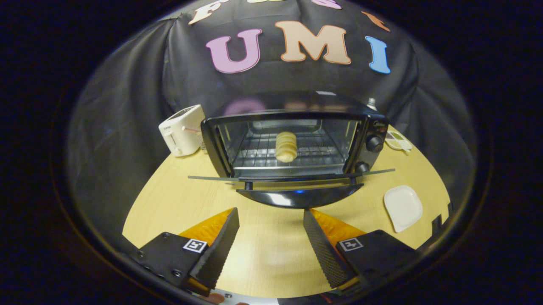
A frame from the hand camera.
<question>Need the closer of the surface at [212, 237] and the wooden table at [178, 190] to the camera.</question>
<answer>The surface at [212, 237].</answer>
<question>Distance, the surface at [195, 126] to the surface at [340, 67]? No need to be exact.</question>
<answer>72 cm.</answer>
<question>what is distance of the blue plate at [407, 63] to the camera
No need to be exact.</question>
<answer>I can't tell, because I don't see any blue plate.</answer>
